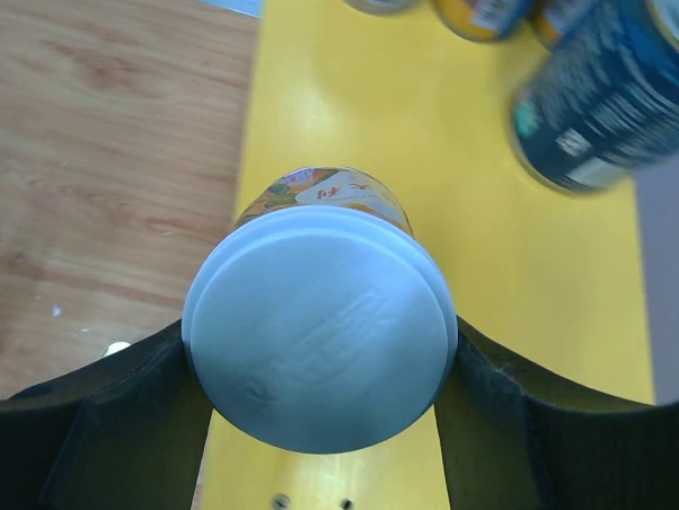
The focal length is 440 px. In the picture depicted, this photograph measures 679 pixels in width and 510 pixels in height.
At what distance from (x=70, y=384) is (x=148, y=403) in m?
0.01

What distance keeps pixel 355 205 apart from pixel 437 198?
147 mm

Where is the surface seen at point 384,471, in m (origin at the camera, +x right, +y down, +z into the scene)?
(0.022, 0.106, 0.214)

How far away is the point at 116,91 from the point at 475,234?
1.851ft

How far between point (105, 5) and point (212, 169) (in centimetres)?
29.7

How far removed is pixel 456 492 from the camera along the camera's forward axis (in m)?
0.11

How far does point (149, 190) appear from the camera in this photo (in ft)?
1.90

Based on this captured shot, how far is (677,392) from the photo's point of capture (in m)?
0.46

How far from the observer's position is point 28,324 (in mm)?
527

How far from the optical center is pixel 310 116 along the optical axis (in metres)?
0.25

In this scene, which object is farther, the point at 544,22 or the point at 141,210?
the point at 141,210

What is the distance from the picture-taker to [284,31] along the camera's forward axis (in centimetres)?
25.8

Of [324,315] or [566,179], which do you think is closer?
[324,315]

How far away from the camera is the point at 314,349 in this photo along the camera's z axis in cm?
10.2

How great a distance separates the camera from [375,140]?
9.92 inches

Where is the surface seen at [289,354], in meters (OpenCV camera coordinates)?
(-0.012, 0.023, 0.103)

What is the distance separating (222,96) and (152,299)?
0.30 metres

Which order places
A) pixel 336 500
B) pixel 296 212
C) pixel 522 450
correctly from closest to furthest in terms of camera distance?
pixel 522 450, pixel 296 212, pixel 336 500

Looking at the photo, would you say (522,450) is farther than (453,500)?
No

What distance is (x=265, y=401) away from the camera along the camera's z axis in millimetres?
107

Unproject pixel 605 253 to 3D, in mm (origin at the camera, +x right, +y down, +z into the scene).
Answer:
(157, -1, 255)

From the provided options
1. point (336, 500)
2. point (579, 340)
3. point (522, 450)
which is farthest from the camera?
point (579, 340)

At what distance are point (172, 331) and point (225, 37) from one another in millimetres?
638
